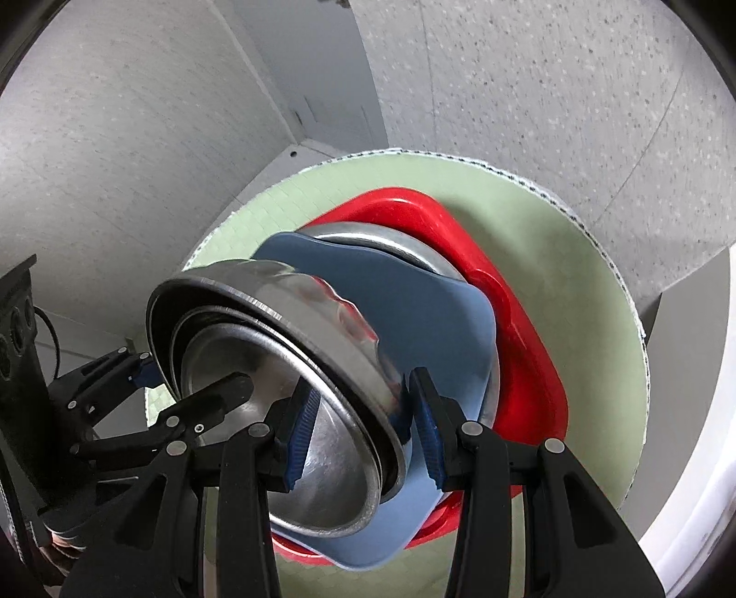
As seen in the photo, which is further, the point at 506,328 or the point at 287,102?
the point at 287,102

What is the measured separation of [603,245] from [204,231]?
211.2cm

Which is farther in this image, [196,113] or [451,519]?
[196,113]

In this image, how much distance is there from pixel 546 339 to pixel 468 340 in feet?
0.39

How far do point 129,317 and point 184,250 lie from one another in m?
0.65

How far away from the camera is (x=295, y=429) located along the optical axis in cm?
7.7

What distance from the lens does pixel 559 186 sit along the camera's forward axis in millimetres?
623

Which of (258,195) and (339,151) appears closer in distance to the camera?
(258,195)

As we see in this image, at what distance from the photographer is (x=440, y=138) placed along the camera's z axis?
83.4cm

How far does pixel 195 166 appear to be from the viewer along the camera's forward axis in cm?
131.9

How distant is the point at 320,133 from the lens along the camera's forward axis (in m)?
1.50

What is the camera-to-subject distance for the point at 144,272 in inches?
56.90

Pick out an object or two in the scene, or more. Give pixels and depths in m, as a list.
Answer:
- large steel bowl (400,251): 0.176 m
- red rounded-square plastic tray (520,350): 0.142 m
- blue rounded-square plate (414,313): 0.152 m

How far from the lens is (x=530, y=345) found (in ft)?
0.46

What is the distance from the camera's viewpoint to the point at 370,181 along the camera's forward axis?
29.6 cm

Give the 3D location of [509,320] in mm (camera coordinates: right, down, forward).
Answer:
(84, 12, 147)

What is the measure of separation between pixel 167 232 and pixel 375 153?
1.70 meters

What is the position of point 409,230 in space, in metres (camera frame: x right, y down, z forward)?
(0.033, -0.049, 0.195)
